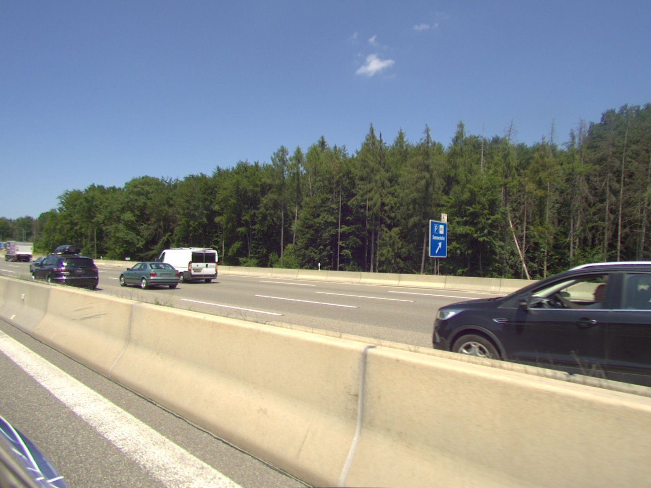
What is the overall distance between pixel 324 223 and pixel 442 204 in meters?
19.3

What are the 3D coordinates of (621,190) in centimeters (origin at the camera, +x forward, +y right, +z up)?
(4482, 3383, 590)

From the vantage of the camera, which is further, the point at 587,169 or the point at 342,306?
the point at 587,169

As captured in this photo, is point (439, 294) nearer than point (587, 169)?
Yes

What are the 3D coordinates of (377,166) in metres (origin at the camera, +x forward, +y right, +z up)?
(68.21, 8.91, 12.79)

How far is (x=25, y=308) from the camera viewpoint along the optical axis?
26.4 feet

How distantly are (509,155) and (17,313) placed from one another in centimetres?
5239

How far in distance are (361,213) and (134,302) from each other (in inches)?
2256

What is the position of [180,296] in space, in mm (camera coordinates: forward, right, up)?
(18124, -6352, -2237)

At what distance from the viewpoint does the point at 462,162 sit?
166ft

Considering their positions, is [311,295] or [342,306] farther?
[311,295]

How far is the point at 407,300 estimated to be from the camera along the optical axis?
1807 cm

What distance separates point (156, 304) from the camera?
47.6ft

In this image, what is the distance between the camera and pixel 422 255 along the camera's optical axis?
208 feet

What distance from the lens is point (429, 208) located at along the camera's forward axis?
5422 centimetres

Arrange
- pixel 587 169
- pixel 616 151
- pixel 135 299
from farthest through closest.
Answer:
pixel 616 151, pixel 587 169, pixel 135 299

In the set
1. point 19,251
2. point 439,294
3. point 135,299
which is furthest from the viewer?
point 19,251

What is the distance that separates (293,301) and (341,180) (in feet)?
184

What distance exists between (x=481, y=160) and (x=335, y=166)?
2529 centimetres

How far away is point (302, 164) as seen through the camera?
7395cm

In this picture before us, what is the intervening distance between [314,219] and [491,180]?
30358 mm

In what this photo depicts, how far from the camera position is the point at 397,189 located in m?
67.5

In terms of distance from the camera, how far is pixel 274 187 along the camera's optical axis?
78.7m
